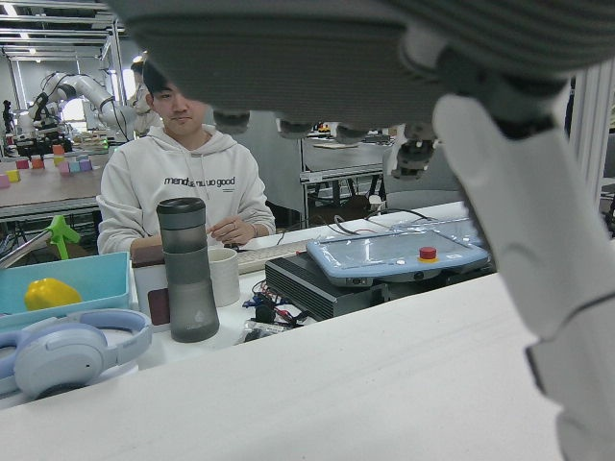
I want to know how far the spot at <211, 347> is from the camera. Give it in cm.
72.1 centimetres
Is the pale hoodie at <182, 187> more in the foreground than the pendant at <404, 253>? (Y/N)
N
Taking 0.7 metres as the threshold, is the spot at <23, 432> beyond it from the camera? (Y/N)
N
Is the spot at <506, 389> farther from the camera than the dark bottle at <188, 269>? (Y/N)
N
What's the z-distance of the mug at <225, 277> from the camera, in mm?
845 millimetres
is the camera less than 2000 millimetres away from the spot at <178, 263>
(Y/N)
Y
